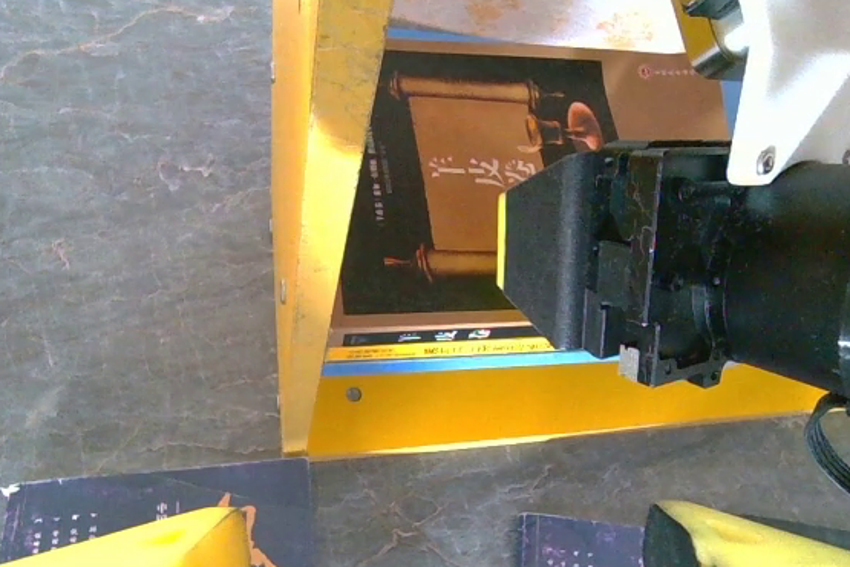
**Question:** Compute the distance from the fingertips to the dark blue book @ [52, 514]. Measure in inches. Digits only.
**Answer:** 11.2

